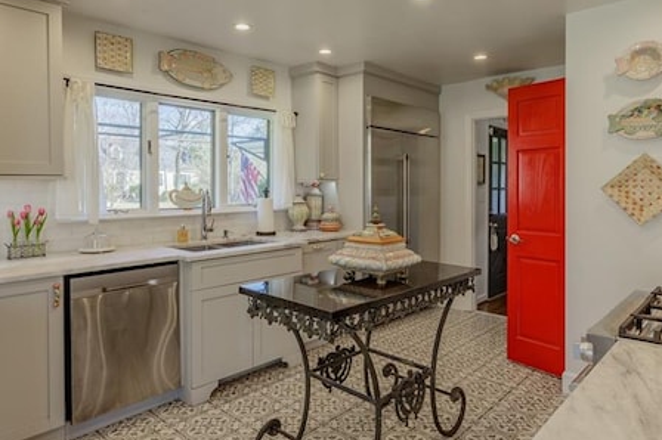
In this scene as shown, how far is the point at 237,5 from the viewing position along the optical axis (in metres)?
2.89

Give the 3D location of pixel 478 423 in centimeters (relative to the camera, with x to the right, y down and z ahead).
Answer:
(86, 118, 278)

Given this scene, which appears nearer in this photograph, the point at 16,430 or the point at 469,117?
the point at 16,430

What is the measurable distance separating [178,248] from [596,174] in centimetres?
290

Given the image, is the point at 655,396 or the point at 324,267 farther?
the point at 324,267

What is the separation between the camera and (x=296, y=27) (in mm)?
3321

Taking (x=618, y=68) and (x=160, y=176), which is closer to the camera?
(x=618, y=68)

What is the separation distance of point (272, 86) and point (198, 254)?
1989 mm

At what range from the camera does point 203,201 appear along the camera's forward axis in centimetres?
370

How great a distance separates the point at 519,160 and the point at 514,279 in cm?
93

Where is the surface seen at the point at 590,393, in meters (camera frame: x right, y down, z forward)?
(0.57, 0.38, 1.06)

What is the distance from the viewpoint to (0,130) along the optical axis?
2.48 meters

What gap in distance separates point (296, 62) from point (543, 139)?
2.25 metres

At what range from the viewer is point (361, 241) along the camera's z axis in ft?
7.48

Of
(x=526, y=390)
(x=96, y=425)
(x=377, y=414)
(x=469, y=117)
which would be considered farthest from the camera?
(x=469, y=117)

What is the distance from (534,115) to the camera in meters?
3.49

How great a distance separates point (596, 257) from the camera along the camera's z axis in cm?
311

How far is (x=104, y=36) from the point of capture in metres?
3.14

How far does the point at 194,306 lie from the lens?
2951 millimetres

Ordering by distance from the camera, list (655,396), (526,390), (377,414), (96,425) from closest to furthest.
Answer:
(655,396) < (377,414) < (96,425) < (526,390)

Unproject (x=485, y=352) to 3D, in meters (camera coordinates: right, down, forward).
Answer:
(1.27, 1.08, 3.90)

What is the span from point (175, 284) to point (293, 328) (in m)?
1.29

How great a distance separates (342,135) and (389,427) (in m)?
2.71
